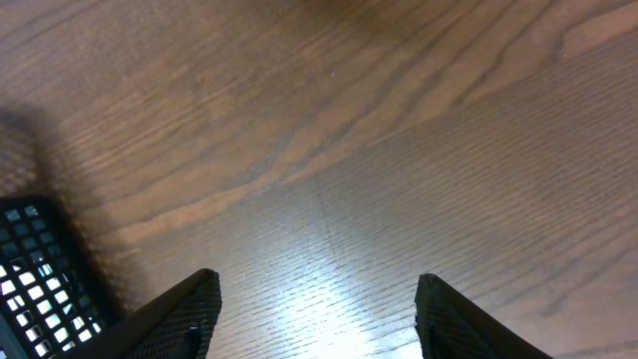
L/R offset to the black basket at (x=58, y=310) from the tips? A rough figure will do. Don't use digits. Left one hundred ninety-six millimetres
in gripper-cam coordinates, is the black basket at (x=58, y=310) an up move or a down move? Down
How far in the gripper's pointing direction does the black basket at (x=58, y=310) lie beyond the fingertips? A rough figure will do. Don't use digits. One hundred six millimetres
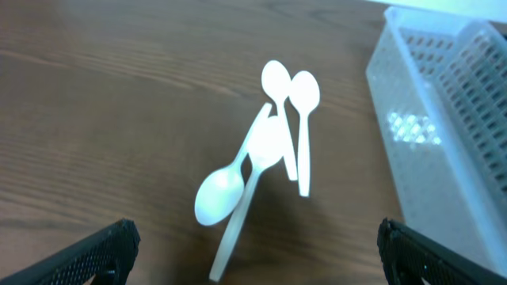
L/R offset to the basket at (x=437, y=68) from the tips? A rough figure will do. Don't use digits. Right two hundred fifty-four millimetres
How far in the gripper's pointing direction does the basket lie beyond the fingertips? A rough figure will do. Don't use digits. Two hundred ninety-four millimetres
